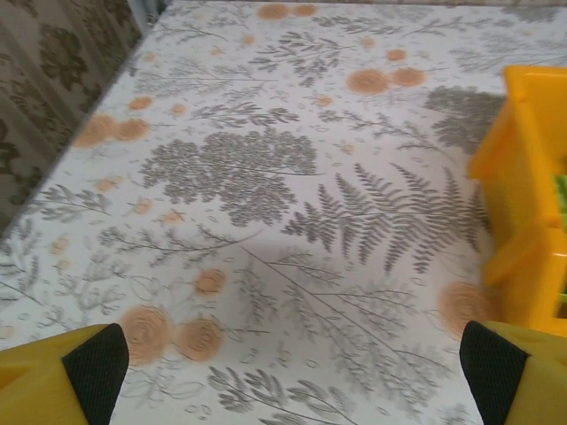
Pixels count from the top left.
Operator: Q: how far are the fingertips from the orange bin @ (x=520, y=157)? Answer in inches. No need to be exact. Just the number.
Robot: 8
